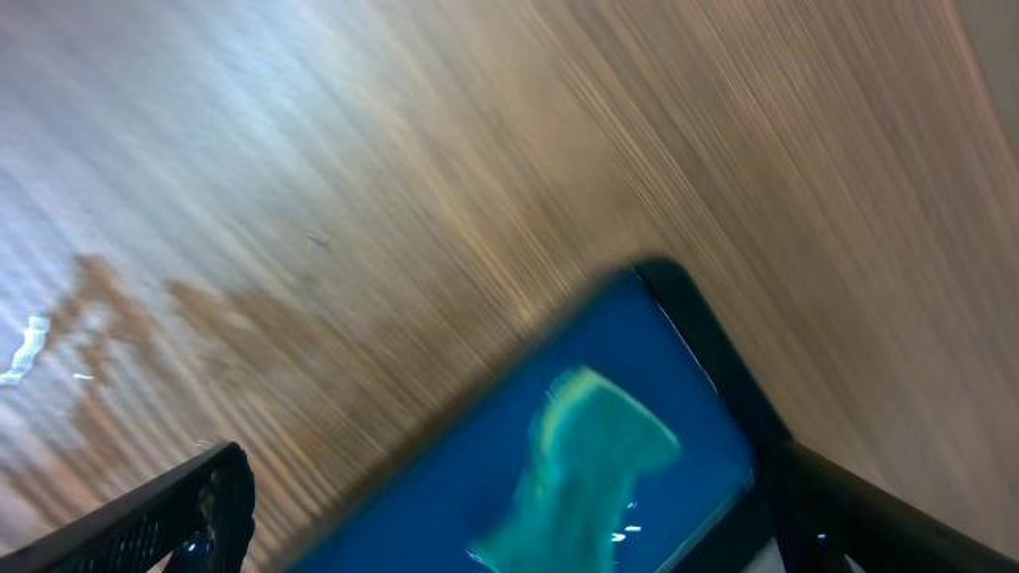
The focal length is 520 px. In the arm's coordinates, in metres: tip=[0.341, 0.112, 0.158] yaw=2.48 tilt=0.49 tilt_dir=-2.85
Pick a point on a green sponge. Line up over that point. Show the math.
Green sponge: at (602, 444)
Where the gripper would land: (405, 332)
Gap right in the picture ~ 0.096 m
Gap up in the picture ~ -0.056 m
Picture right, in the arm's axes = (cos(yaw), sin(yaw)) = (cos(2.48), sin(2.48)) = (-0.789, 0.614)
Picture up, in the arm's axes = (-sin(yaw), cos(yaw)) = (-0.614, -0.789)
Move = gap right * picture right + gap up * picture up = 0.096 * (-0.789, 0.614) + (-0.056) * (-0.614, -0.789) = (-0.041, 0.103) m
Goal = tip + move = (0.341, 0.112) + (-0.041, 0.103) = (0.300, 0.215) m
Length of the move = sqrt((-0.041)**2 + 0.103**2) = 0.111 m
Already lined up (within 0.02 m)? 0.111 >= 0.02, so no
